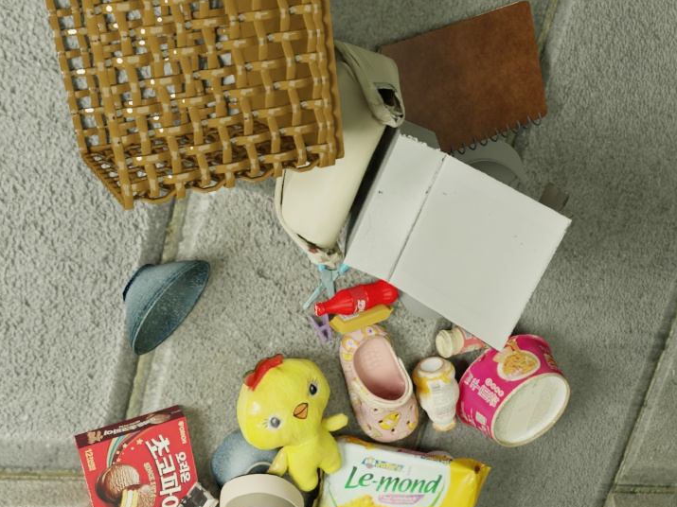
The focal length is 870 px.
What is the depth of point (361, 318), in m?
1.170
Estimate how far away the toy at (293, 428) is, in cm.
114.3
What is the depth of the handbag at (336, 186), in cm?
100.5
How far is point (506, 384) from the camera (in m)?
1.262
